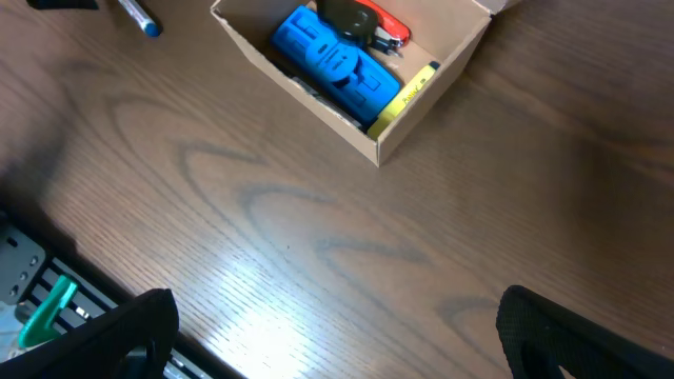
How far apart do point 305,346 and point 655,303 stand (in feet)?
1.075

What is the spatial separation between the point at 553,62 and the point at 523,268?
0.213 meters

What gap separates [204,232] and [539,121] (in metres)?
0.369

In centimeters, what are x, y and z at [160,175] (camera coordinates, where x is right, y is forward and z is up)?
(-19.7, 38.7, 1.4)

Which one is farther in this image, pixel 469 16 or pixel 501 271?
pixel 501 271

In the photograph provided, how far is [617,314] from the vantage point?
312 millimetres

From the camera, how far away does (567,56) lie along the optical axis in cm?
34.8

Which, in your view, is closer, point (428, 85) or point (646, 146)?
point (428, 85)

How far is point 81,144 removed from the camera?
1.329 feet

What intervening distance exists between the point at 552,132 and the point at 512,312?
0.319m

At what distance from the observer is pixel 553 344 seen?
7.1 cm

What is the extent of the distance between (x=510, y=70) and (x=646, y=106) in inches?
5.20

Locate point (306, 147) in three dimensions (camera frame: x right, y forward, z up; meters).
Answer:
(-0.029, 0.370, 0.043)

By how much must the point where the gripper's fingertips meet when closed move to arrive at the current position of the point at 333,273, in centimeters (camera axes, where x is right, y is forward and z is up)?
(0.0, 25.4, -5.2)

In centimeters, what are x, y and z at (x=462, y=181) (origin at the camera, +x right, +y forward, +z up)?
(13.0, 34.5, 0.6)

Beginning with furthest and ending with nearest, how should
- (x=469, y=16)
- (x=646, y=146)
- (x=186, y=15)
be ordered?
1. (x=186, y=15)
2. (x=646, y=146)
3. (x=469, y=16)

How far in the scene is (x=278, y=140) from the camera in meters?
0.375

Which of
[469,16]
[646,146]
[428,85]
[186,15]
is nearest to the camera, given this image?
[428,85]

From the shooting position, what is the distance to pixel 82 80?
41.6cm

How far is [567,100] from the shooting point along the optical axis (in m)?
0.343

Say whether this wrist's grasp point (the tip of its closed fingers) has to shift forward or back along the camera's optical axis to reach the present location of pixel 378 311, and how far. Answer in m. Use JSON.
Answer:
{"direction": "forward", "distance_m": 0.244}

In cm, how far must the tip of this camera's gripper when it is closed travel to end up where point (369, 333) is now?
26.8

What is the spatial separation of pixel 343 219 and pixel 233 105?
18.0cm

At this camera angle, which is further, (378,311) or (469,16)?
(378,311)

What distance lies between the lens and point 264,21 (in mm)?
353

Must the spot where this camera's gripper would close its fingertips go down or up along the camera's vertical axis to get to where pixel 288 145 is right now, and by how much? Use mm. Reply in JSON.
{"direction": "up", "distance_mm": 81}

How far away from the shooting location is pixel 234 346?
13.85 inches
